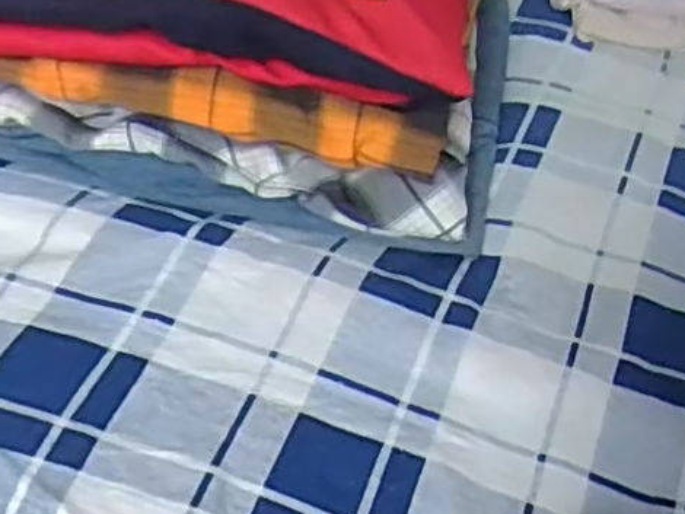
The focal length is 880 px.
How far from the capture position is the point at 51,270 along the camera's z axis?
493 mm

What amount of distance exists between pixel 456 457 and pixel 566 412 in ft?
0.209

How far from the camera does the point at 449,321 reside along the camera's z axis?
0.476 m

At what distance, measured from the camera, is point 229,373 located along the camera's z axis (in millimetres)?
450

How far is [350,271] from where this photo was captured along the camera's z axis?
49.9cm

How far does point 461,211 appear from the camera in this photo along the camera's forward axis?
19.75 inches

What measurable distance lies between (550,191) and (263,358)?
222mm

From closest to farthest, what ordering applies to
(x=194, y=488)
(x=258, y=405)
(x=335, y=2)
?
(x=194, y=488) → (x=258, y=405) → (x=335, y=2)

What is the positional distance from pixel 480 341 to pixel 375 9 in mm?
188

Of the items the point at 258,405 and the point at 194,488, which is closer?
the point at 194,488

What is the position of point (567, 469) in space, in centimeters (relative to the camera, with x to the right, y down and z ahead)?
(11.3, 10.6, 42.3)

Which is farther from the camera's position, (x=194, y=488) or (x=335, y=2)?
(x=335, y=2)

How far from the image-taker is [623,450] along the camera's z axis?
428mm

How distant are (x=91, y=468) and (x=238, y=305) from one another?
116 mm

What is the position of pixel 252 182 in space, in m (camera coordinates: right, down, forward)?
(-0.049, -0.041, 0.513)

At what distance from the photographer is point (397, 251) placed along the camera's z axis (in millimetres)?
522

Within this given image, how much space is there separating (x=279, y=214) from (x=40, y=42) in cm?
15.6

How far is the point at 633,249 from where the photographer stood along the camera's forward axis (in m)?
0.529

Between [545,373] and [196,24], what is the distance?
0.848 feet

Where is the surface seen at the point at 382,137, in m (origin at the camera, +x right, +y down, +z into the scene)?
(0.024, -0.066, 0.500)

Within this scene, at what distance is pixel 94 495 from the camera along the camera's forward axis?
397 millimetres

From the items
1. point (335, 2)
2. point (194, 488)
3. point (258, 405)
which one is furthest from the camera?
point (335, 2)
